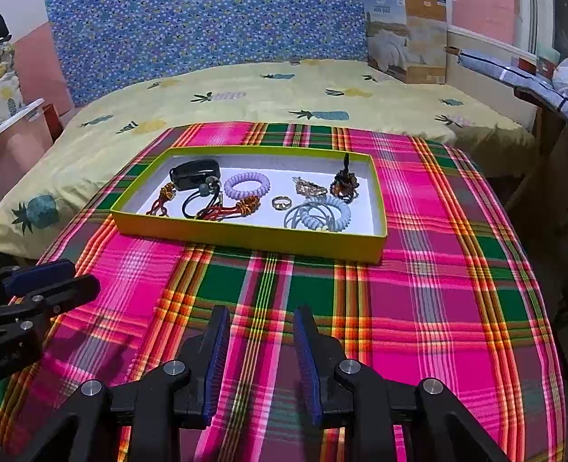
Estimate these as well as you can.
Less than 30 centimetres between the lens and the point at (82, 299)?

Yes.

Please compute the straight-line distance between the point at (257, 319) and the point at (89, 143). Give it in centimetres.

From the point at (257, 319) to the point at (89, 143) it is 82.5 centimetres.

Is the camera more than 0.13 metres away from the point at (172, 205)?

Yes.

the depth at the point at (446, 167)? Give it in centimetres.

Along the camera's viewing axis, the point at (446, 167) is 37.4 centimetres out.

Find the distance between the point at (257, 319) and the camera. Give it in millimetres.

In this image, the depth of the point at (257, 319) is roughly 206 millimetres.

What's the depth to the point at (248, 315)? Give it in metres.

The estimated depth of the point at (248, 315) from the camera is 0.208 metres.

